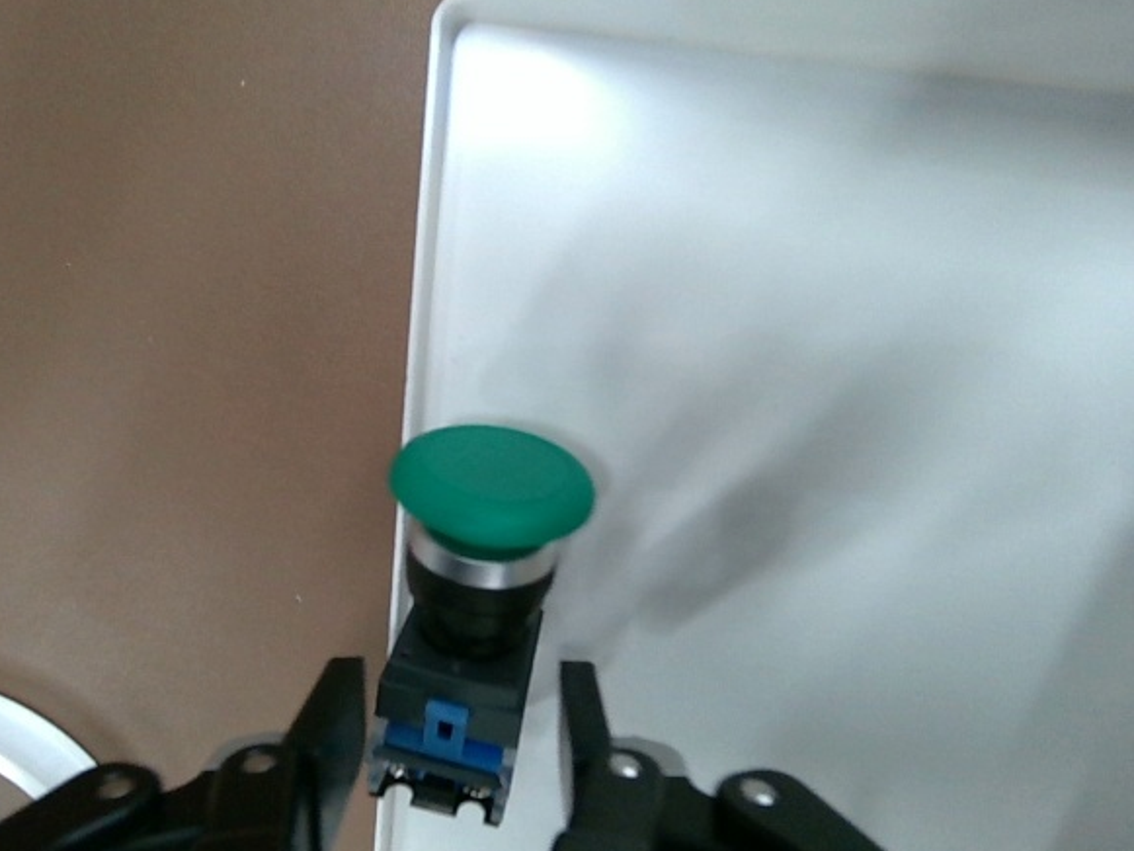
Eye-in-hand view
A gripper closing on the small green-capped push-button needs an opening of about 1.5 inches.
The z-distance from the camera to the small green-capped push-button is 5.5 inches.
